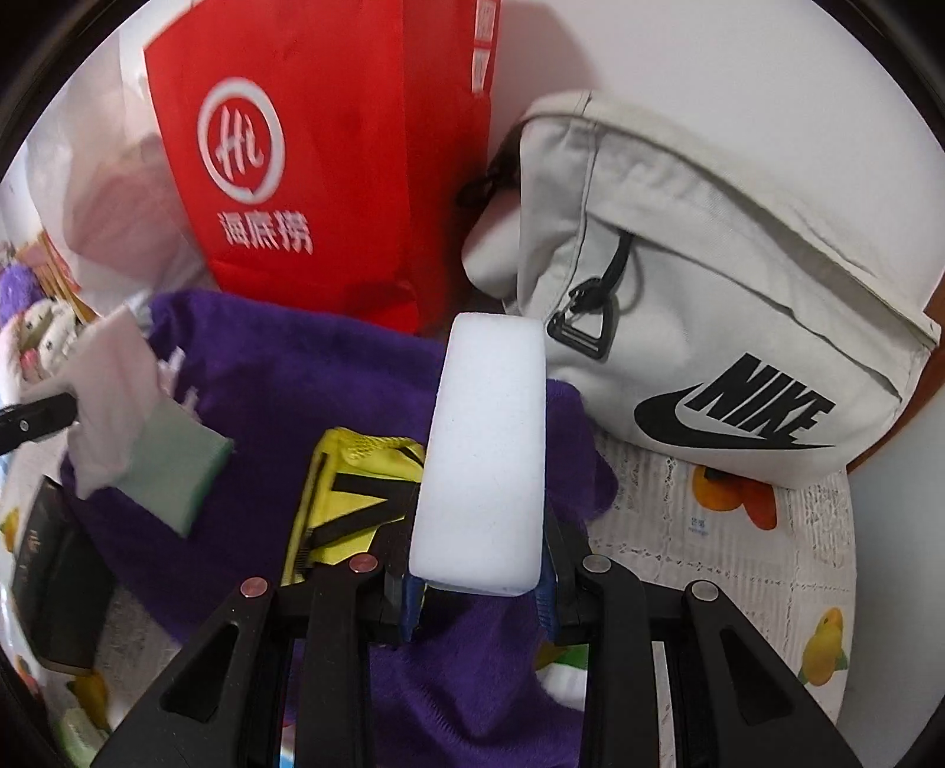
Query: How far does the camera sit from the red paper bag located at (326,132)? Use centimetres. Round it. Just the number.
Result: 13
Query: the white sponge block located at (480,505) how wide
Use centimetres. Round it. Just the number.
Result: 3
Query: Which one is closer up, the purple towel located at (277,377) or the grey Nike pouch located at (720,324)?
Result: grey Nike pouch
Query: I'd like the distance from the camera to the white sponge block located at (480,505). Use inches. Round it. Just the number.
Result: 3
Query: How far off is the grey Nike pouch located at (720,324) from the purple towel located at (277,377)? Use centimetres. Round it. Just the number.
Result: 27
